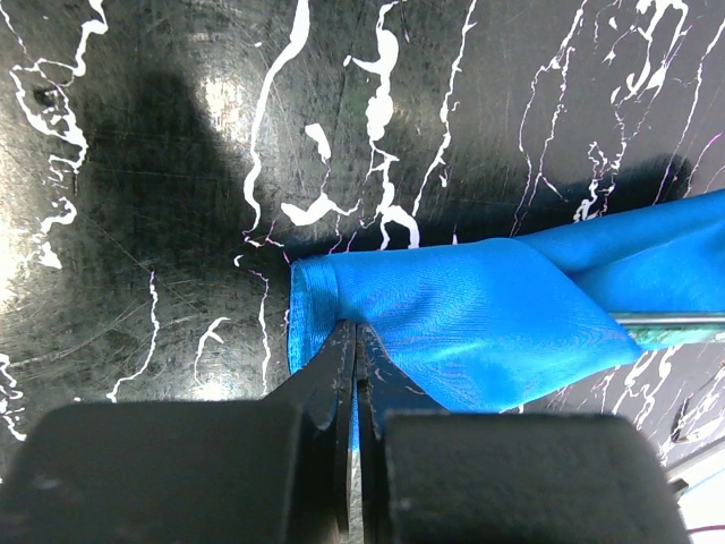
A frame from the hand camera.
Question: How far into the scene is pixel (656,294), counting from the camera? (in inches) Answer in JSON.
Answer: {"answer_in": 7}

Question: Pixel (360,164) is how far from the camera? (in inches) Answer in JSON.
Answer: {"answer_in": 5}

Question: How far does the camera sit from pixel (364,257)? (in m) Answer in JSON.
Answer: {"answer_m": 0.14}

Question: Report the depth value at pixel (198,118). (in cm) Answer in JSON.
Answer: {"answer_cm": 11}

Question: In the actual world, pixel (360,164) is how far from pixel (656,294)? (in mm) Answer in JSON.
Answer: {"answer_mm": 144}

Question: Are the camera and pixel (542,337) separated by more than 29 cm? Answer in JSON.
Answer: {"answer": false}

